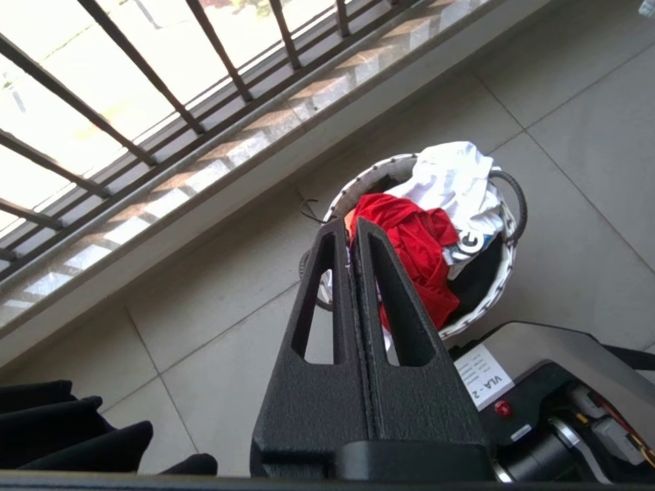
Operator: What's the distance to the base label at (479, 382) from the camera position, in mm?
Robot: 879
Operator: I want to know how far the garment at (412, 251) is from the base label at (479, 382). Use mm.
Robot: 312
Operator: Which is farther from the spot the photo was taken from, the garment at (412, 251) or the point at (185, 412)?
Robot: point at (185, 412)
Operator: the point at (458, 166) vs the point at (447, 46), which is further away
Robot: point at (447, 46)
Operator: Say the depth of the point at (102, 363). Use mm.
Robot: 1263
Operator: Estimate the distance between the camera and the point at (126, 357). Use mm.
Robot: 1260
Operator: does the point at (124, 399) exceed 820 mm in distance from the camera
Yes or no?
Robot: Yes.
